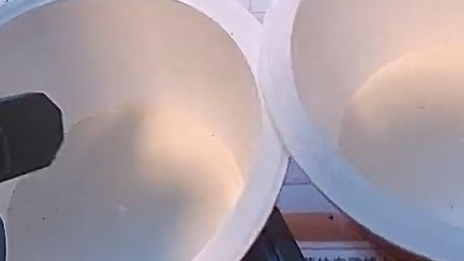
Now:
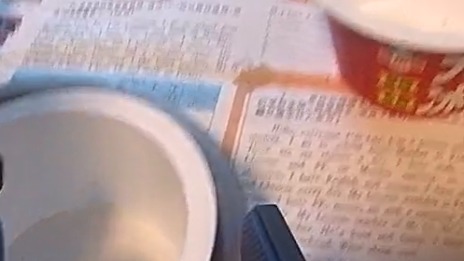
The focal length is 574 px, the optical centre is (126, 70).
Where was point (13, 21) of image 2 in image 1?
out of view
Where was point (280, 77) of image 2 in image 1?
hidden
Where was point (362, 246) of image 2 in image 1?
out of view
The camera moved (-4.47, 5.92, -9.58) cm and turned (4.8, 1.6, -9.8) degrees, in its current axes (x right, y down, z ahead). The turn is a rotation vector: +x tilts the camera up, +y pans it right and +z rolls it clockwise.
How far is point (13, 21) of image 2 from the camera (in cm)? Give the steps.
Match in image 1: out of view, so can't triangulate
Depth ≈ 32.2 cm
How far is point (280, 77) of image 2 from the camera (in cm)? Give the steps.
Match in image 1: hidden, so can't triangulate
Depth ≈ 24.8 cm
